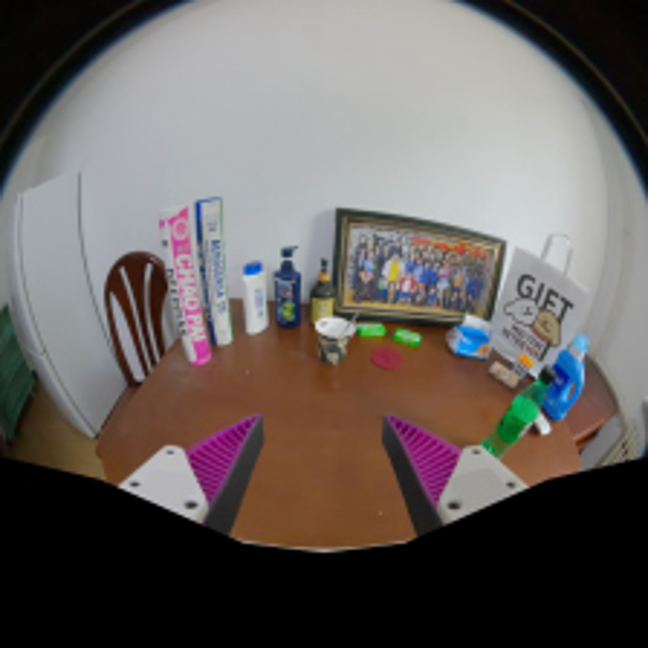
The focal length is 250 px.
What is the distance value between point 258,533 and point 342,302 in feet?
2.274

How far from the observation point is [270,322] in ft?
2.620

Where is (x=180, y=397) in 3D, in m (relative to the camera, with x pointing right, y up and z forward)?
(-0.333, -0.173, 0.500)

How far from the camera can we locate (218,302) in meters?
0.604

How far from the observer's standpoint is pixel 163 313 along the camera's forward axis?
80.9 cm

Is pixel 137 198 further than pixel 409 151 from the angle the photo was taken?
Yes

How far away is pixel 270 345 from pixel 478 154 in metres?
0.952

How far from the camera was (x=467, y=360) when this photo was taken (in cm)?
68.2

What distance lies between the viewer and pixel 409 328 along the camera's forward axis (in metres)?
0.817

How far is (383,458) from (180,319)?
20.56 inches

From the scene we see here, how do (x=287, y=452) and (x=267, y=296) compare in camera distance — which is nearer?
(x=287, y=452)

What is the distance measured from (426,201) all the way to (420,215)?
56mm

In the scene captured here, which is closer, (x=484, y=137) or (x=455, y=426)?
(x=455, y=426)

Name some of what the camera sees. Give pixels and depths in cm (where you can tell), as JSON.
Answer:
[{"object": "green spray bottle", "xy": [533, 403]}, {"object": "wooden chair", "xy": [137, 310], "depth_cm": 74.5}, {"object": "white bottle", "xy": [256, 296], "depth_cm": 68.0}, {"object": "dark bottle", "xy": [287, 293], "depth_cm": 70.8}, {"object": "round brown wooden table", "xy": [319, 406], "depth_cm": 52.6}]

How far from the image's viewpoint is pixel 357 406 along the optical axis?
20.97 inches

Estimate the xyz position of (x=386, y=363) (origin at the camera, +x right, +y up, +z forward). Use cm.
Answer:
(16.6, -10.7, 66.1)

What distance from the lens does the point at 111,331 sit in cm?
73.7

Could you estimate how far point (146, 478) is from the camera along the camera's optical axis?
0.064 meters
